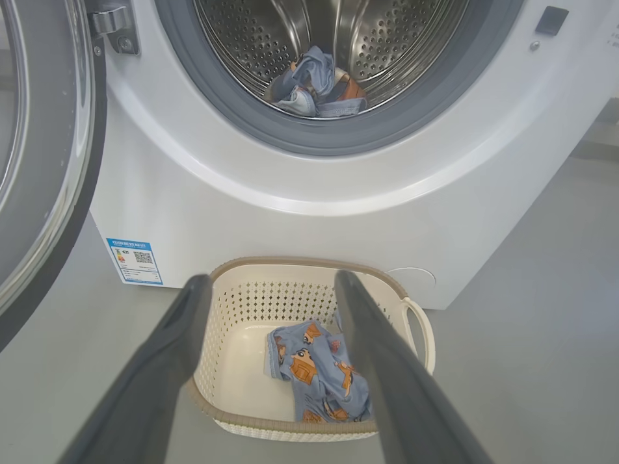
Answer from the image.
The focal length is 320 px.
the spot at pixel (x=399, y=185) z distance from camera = 401 millimeters
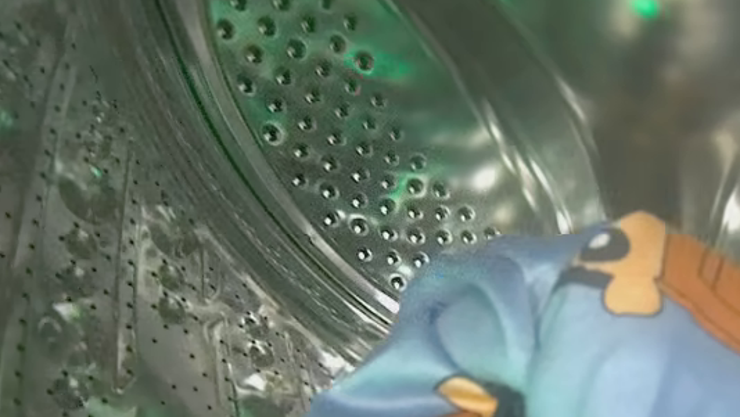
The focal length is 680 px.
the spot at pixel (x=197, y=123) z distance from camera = 311 millimeters
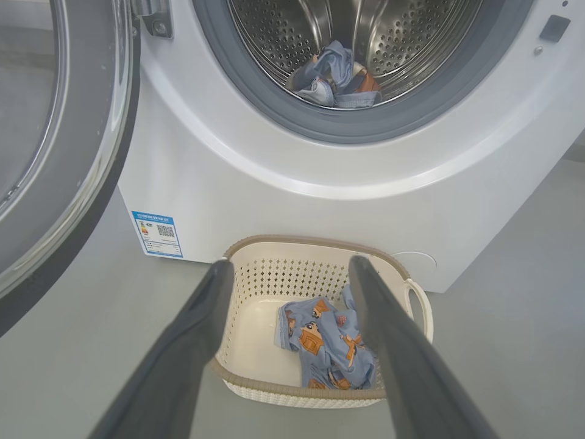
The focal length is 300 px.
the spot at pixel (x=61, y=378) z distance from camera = 403 millimeters
